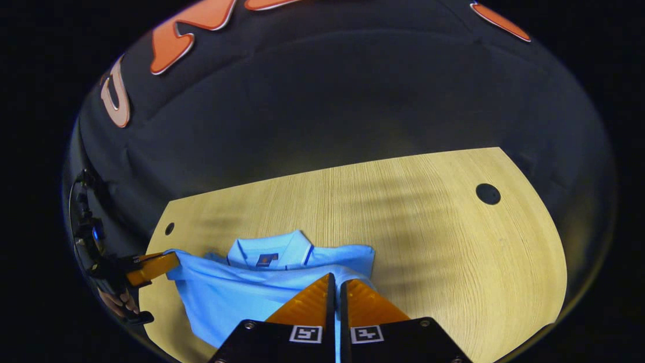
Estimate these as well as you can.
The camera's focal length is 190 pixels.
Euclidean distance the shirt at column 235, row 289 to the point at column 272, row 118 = 308 millimetres
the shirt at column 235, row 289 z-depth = 207 millimetres
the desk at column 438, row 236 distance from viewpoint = 220 millimetres
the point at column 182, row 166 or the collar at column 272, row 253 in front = The collar at column 272, row 253
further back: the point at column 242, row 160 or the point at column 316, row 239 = The point at column 242, row 160
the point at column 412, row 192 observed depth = 295 millimetres
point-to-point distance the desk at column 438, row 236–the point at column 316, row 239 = 189 millimetres
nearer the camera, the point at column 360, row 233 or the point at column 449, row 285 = The point at column 449, row 285
